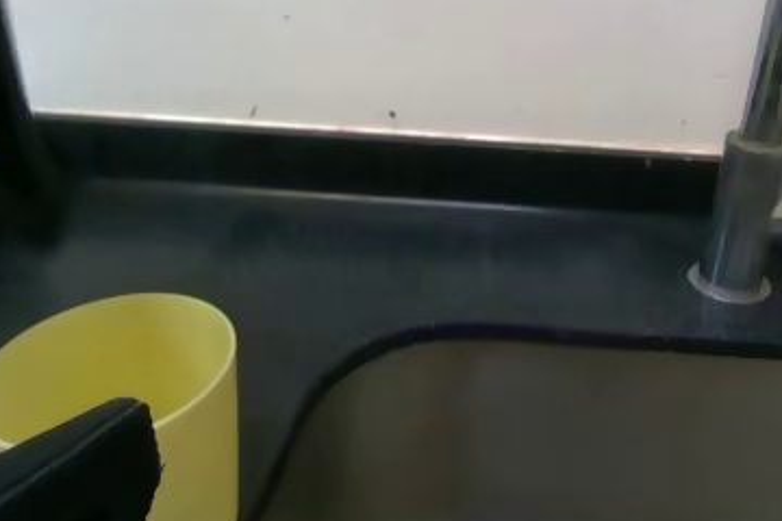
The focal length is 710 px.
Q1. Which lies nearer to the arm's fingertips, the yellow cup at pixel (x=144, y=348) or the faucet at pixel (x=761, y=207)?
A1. The yellow cup is nearest.

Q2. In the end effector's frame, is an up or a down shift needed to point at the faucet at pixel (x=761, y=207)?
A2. It's down.

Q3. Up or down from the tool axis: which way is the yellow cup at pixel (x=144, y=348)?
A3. You'd move down.

